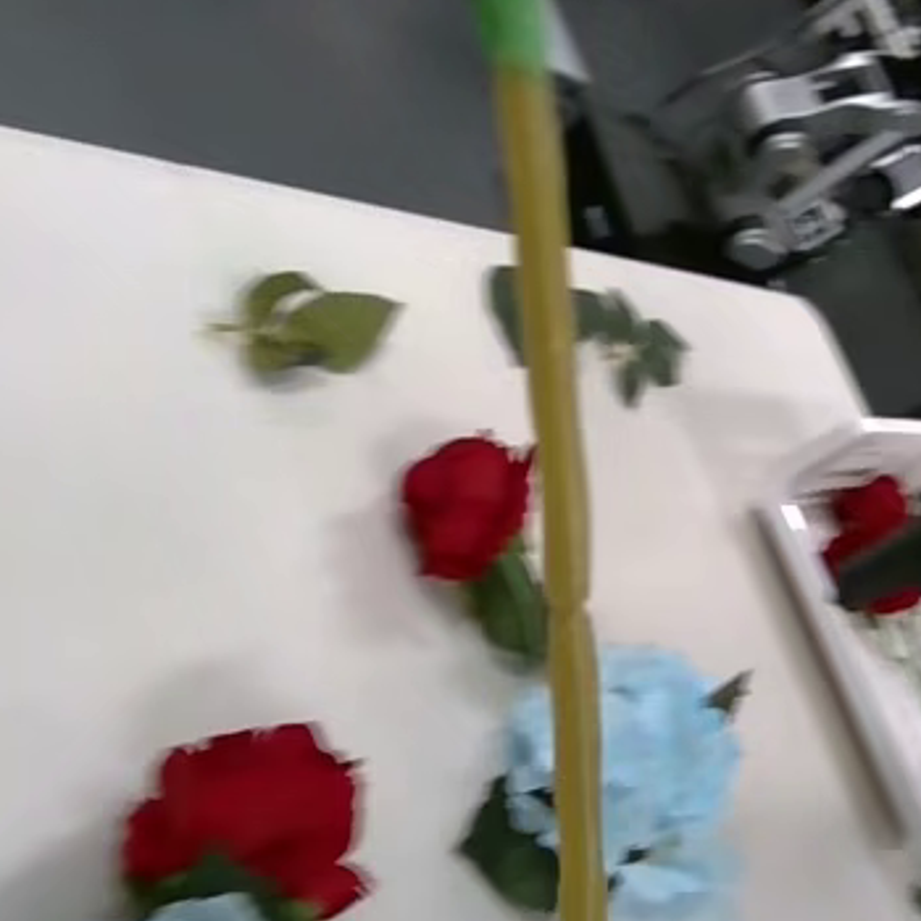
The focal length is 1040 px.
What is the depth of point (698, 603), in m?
0.75
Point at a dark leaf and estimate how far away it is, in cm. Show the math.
Location: (522, 872)
Edges: (477, 811), (549, 912)
Apparent span = sqrt((549 - 477)^2 + (912 - 811)^2) = 124 px
Actual span: about 5.9 cm
Distance = focal length * actual span / apparent span = 1040 * 5.9 / 124 = 49.5 cm
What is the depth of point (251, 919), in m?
0.34
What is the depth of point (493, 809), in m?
0.51
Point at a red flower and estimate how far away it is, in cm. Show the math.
Location: (285, 809)
Edges: (156, 792), (353, 828)
Apparent span = sqrt((353 - 156)^2 + (828 - 792)^2) = 200 px
Actual span: about 6.7 cm
Distance = focal length * actual span / apparent span = 1040 * 6.7 / 200 = 34.8 cm
